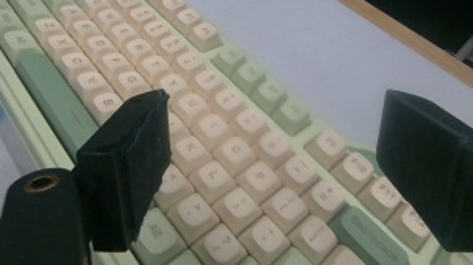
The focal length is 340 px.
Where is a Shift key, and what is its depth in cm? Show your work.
Position in the image: (359, 234)
Edge pixels: (359, 256), (383, 231)
Apparent span = √((383 − 359)² + (256 − 231)²) = 35 px
Physical span ≈ 1.6 cm
Distance from the camera = focal length × physical span ÷ apparent span = 340 × 1.6 ÷ 35 = 15.5 cm
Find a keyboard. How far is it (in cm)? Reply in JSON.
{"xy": [278, 214], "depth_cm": 15.7}
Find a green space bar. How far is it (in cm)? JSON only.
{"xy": [74, 127], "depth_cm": 16.3}
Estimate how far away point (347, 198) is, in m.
0.174
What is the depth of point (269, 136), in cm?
18.3
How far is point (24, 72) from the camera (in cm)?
18.1
